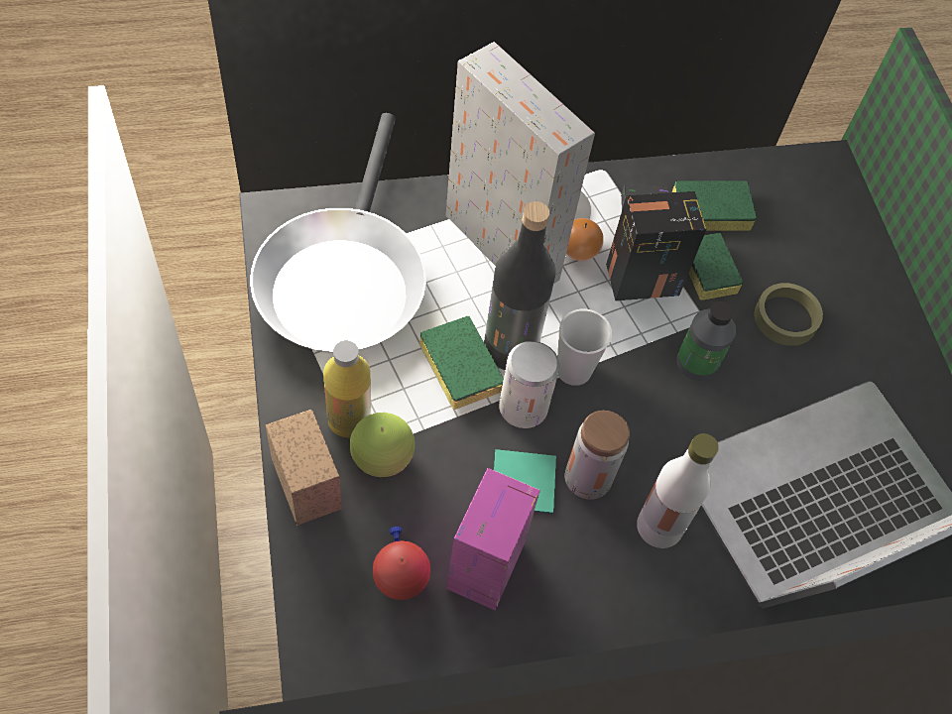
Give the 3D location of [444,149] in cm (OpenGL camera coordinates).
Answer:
(-5.5, 36.3, -194.0)

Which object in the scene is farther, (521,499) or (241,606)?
(241,606)

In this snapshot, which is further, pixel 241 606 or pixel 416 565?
pixel 241 606

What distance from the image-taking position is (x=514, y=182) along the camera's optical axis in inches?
56.56

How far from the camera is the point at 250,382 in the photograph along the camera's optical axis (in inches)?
96.69

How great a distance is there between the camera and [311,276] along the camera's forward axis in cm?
157.3

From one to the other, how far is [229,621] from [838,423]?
1.261 m

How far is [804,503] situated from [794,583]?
11.2 cm

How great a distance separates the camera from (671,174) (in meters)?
1.726

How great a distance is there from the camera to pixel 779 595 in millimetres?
1328

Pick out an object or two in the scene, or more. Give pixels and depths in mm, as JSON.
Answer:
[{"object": "box", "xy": [513, 156], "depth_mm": 1402}]

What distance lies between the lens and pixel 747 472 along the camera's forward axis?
1455 millimetres

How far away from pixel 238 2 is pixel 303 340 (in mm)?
502

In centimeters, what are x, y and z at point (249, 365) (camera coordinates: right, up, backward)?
(-50.5, -1.9, -247.8)

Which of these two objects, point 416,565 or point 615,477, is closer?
point 416,565

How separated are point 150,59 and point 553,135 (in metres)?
1.930

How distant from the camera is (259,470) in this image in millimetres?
2349

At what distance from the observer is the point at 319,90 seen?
176.8 cm
